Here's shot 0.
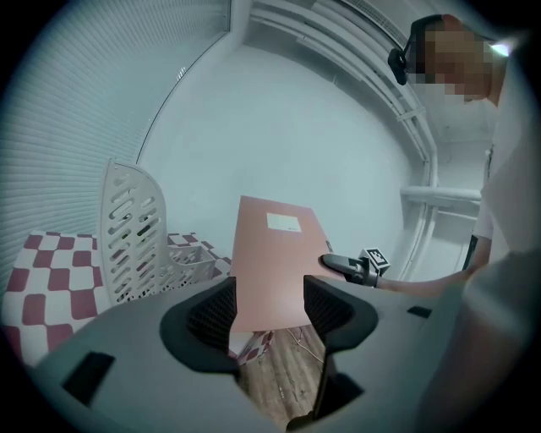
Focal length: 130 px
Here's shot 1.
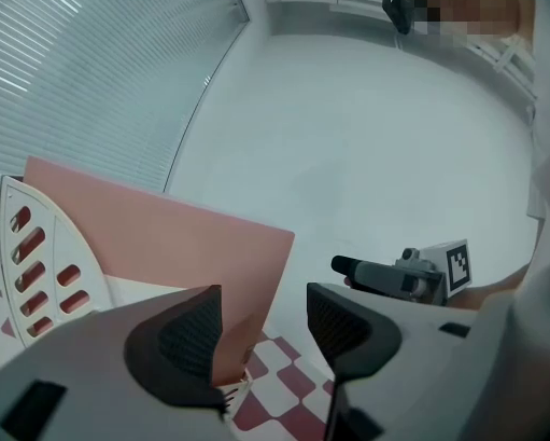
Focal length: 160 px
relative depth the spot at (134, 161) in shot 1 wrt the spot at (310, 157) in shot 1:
-299 mm.
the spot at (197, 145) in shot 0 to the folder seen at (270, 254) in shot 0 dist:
947 mm.
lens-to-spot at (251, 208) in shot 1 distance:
829 mm.
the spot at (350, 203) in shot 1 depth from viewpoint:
751 mm.
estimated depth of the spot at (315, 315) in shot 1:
88 mm.
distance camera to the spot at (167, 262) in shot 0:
202 mm.
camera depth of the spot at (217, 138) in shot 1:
897 mm.
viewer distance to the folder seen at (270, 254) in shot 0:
243 mm.
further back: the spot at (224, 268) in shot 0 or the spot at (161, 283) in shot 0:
The spot at (224, 268) in shot 0.
